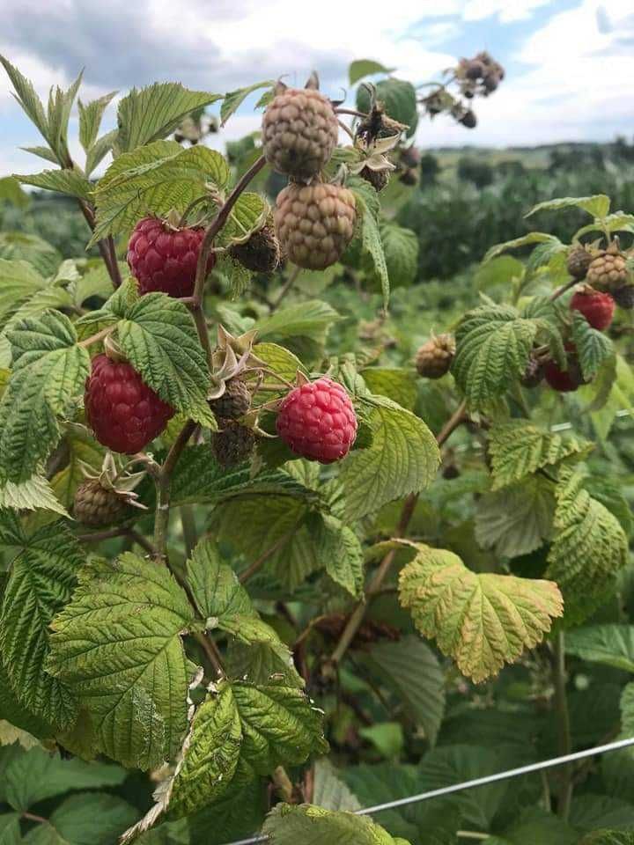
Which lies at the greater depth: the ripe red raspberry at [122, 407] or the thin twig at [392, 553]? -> The thin twig.
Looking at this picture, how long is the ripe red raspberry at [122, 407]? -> 22 millimeters.
